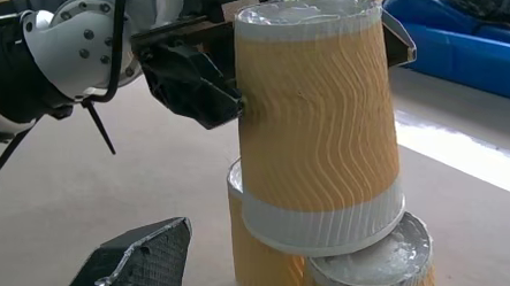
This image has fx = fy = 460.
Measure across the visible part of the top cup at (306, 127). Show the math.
Real size ≈ 5.9 cm
Opposite edges: (240, 133), (392, 120)
Apparent size = √((392 - 240)² + (133 - 120)²) = 153 px
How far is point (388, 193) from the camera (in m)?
0.180
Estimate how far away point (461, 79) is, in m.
0.542
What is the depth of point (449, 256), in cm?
29.5
